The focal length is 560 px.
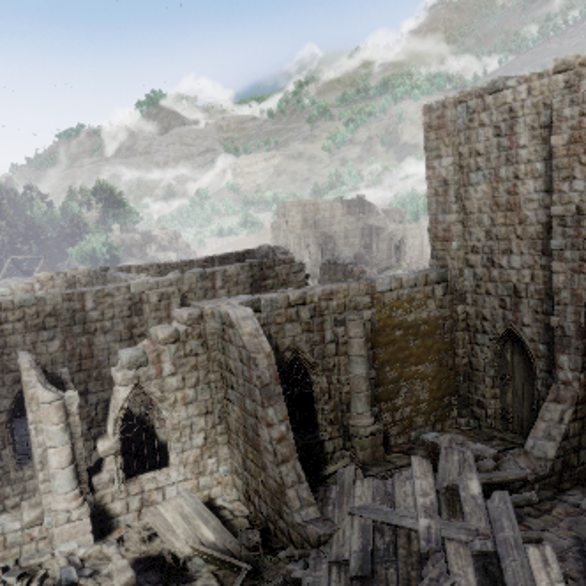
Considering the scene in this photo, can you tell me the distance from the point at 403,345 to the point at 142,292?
9482mm

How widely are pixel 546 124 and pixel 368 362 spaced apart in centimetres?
894

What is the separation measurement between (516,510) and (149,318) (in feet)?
41.3

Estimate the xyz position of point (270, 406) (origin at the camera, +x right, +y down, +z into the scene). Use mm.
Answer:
(-648, 3021, 14839)

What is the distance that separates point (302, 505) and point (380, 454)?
6.11 meters

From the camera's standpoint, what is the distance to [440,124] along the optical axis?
69.8 feet

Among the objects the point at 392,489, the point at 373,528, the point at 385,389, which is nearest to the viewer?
the point at 373,528

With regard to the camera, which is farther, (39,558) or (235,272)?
(235,272)

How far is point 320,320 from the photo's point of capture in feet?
62.3

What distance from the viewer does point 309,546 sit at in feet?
44.2

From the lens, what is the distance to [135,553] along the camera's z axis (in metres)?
14.5

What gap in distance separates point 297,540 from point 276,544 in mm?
1128

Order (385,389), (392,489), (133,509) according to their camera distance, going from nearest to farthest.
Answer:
1. (392,489)
2. (133,509)
3. (385,389)

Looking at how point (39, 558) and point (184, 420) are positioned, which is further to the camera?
point (184, 420)

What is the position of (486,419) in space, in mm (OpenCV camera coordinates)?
(6889, 4688, 21955)

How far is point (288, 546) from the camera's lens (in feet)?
47.5

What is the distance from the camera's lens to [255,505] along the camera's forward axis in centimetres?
1606

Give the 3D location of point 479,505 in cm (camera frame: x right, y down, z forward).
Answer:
(405, 479, 1330)

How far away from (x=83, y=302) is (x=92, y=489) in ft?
20.7

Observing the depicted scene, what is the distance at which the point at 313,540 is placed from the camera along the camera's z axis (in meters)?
13.3

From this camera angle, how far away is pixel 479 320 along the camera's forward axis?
70.9 ft

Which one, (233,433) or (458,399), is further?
(458,399)

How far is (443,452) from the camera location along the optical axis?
580 inches
